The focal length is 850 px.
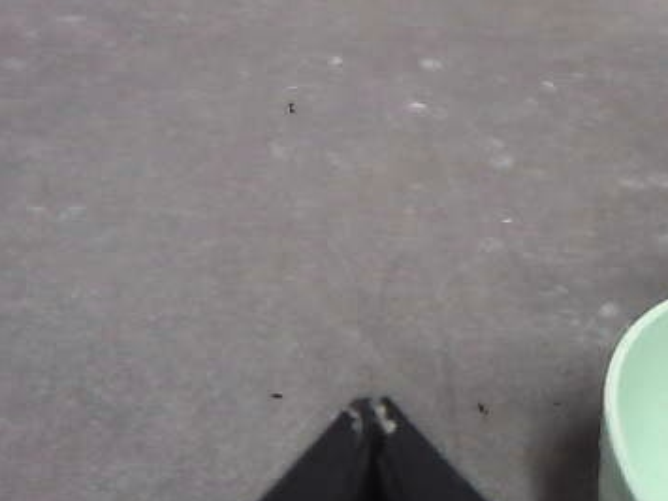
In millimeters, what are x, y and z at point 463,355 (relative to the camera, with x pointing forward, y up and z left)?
(333, -41, -51)

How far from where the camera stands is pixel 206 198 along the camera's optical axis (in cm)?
42.5

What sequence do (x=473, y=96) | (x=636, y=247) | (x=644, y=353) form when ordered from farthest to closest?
(x=473, y=96) > (x=636, y=247) > (x=644, y=353)

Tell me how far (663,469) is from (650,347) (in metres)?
0.039

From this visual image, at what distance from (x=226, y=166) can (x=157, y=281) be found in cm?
10.7

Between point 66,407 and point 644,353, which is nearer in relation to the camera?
point 644,353

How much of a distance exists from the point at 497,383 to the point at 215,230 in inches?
6.04

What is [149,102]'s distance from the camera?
51.7cm

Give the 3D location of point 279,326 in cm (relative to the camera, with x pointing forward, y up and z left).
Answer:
(34.3, -3.1, 2.2)

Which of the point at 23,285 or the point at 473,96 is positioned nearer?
the point at 23,285

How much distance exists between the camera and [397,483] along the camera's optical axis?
100 millimetres

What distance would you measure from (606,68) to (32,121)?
38.9 centimetres

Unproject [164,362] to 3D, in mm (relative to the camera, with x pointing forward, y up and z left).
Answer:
(322, -42, 63)

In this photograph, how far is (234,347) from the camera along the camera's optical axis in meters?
0.331

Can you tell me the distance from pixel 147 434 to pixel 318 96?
0.298m

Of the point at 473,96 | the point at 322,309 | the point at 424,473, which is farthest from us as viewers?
the point at 473,96

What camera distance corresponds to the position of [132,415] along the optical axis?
0.299 m

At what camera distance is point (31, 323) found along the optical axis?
0.338 m

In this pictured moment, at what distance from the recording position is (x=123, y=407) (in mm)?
301

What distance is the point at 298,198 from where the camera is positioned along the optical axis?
0.430 metres

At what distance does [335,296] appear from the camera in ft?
1.187

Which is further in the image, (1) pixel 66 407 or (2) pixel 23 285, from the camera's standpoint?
(2) pixel 23 285

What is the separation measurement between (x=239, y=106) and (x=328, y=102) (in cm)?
5.5
